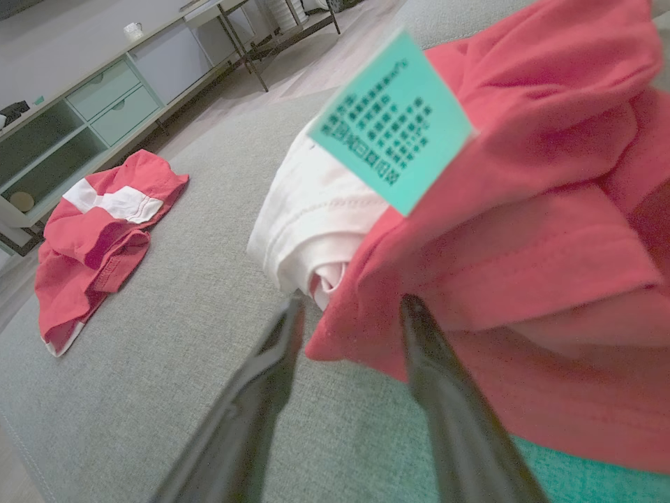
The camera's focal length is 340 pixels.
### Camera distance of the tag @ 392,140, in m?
About 0.074 m.

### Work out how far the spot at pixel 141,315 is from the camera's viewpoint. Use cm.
About 24.4 cm.

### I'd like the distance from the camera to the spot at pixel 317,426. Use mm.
About 130 mm.

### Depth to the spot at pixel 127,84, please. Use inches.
About 77.4 in.

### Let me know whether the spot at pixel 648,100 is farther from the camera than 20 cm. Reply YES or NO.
NO.

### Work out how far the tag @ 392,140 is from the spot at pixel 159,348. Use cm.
About 20.1 cm.

